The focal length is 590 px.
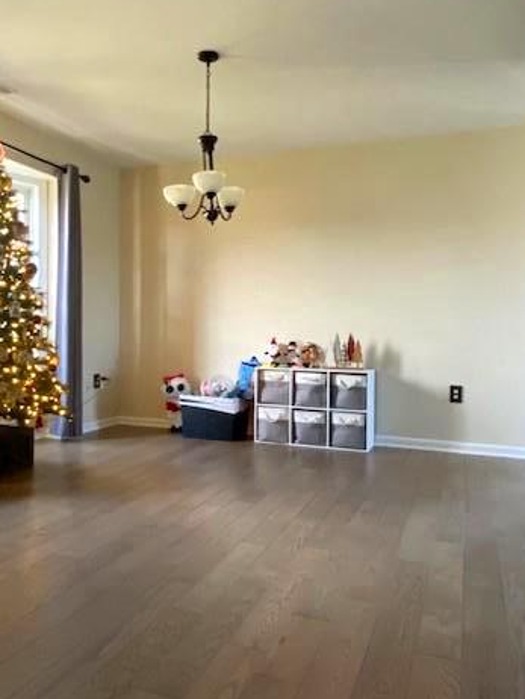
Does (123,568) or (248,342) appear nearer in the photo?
(123,568)

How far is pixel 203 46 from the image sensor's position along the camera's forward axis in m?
3.29

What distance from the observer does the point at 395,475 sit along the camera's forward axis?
398 cm

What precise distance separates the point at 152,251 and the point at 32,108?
184 cm

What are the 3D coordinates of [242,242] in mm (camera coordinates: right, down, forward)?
(-188, -997, 5480)

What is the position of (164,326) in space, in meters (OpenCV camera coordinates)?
(-0.98, -0.23, 5.77)

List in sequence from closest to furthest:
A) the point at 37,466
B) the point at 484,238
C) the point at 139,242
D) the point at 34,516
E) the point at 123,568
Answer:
the point at 123,568
the point at 34,516
the point at 37,466
the point at 484,238
the point at 139,242

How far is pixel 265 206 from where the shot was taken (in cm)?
539

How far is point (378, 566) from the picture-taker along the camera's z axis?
2444 millimetres

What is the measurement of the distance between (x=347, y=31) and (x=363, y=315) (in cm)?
244

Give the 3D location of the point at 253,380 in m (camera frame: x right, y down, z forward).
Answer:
(-0.08, 0.27, 5.21)

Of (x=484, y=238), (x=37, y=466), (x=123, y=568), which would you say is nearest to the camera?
(x=123, y=568)

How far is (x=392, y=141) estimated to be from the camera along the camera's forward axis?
499 cm

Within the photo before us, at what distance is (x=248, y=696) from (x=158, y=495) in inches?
75.7

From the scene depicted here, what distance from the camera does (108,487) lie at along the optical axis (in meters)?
3.53

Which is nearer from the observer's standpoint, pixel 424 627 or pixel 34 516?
pixel 424 627

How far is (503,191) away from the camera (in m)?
4.71

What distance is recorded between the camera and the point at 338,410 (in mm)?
4832

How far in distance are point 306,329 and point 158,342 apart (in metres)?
1.52

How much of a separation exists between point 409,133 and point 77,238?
114 inches

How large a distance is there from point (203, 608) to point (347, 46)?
298 cm

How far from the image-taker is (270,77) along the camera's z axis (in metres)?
3.71

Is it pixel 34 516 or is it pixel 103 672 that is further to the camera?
pixel 34 516
